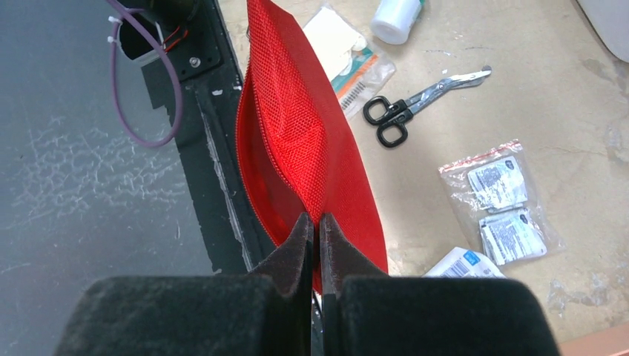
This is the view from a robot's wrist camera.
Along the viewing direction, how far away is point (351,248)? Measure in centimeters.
About 10 centimeters.
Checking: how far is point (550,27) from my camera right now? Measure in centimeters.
Roughly 35 centimeters.
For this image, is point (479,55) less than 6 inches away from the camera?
no
